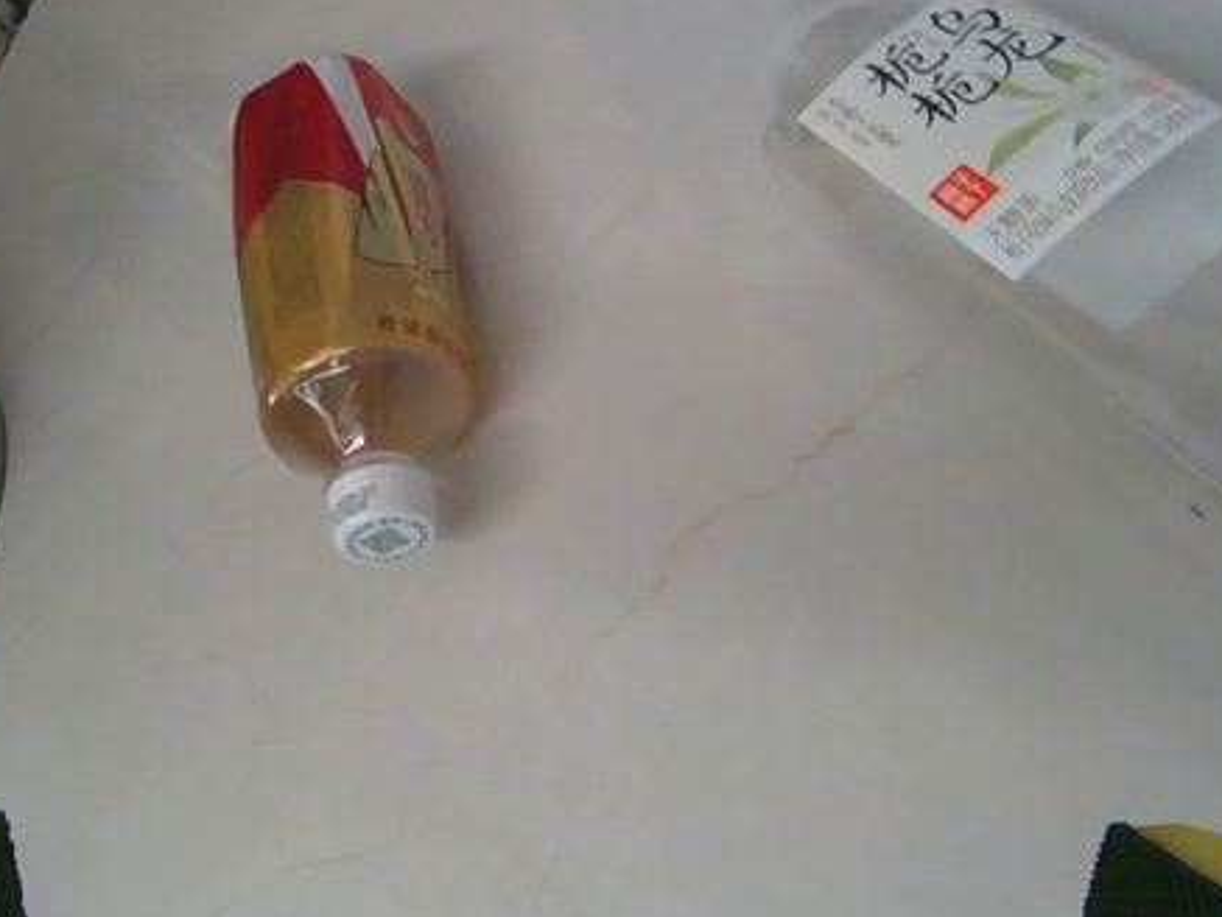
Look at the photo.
| the bottle at (348, 264) width (real) | 0.067 meters |
| shallower of the white label at (994, 116) and the bottle at (348, 264) | the white label |
